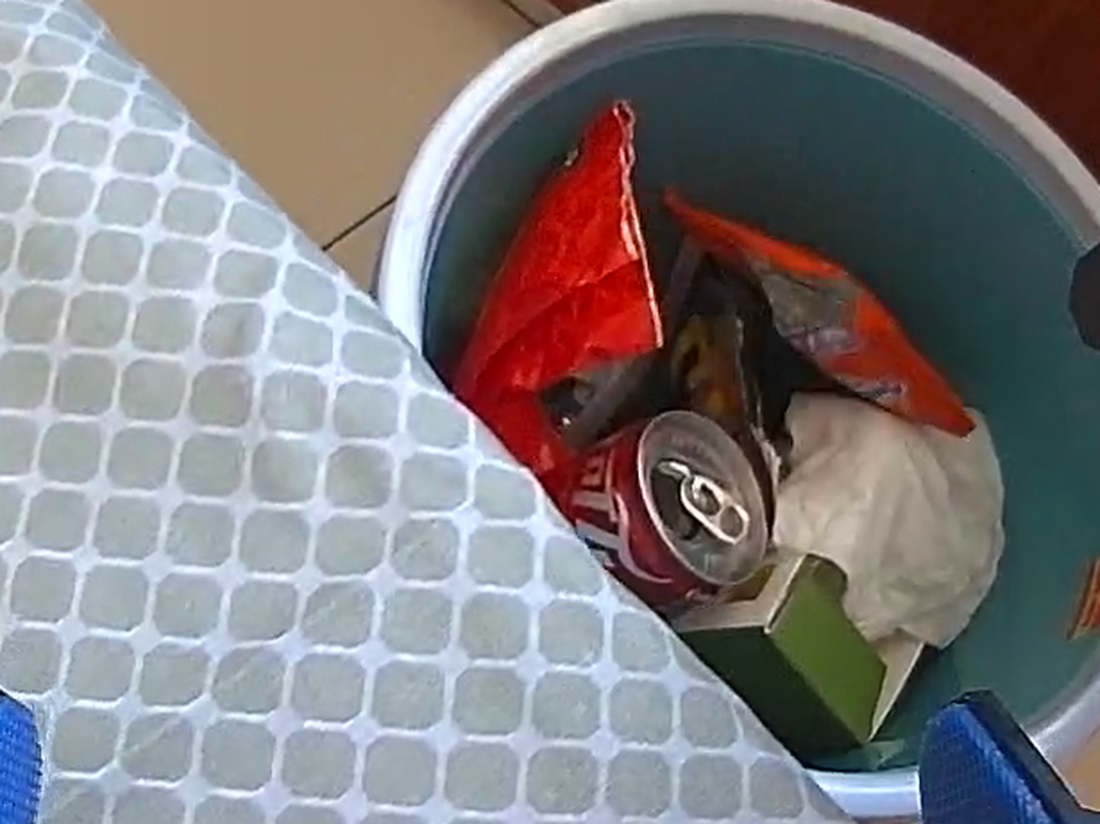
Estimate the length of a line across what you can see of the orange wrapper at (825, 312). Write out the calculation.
Actual size ≈ 10.2 cm
Endpoints: (732, 219), (945, 432)
Size in pixels = √((945 − 732)² + (432 − 219)²) = 301 px
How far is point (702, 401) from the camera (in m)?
0.355
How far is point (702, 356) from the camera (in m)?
0.365
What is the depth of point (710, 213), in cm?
36.9
